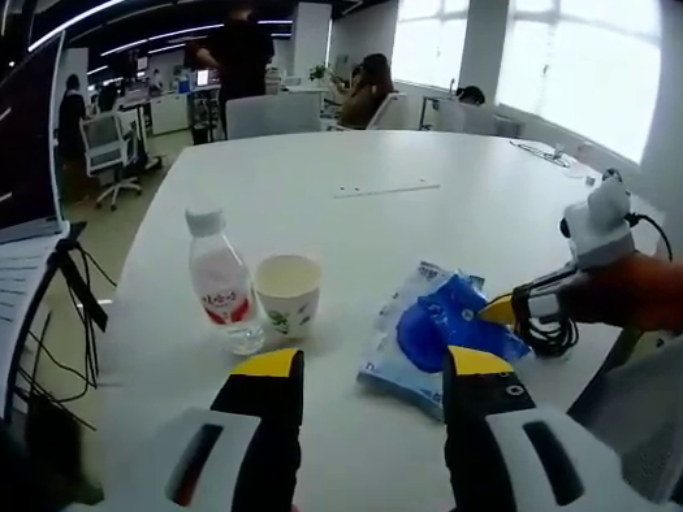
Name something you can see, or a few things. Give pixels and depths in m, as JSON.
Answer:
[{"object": "white round table", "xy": [379, 203], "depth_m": 0.580}, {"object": "white paper cup", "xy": [288, 293], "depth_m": 0.283}, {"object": "red label", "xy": [221, 283], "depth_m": 0.219}]

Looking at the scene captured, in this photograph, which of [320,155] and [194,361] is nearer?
[194,361]

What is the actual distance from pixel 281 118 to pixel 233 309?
108.8 cm

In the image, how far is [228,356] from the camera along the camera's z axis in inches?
11.20

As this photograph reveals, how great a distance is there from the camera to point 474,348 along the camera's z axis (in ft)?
0.873

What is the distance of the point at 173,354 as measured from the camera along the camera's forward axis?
27.5 centimetres

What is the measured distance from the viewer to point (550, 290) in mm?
197

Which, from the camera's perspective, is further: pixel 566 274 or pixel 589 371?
pixel 589 371

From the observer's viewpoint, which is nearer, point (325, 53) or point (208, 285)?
point (208, 285)

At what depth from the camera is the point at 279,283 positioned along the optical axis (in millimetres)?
288

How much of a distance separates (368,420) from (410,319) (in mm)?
136

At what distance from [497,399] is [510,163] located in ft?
3.877

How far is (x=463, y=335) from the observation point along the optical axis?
273mm

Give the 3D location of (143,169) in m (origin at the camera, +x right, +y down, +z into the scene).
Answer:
(-2.401, -0.938, 2.528)

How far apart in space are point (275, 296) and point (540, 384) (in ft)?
1.061

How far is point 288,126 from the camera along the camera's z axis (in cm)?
111.6

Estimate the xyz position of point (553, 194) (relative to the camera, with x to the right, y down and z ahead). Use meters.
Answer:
(0.726, -0.200, 0.720)

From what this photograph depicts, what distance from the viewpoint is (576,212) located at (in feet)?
0.589
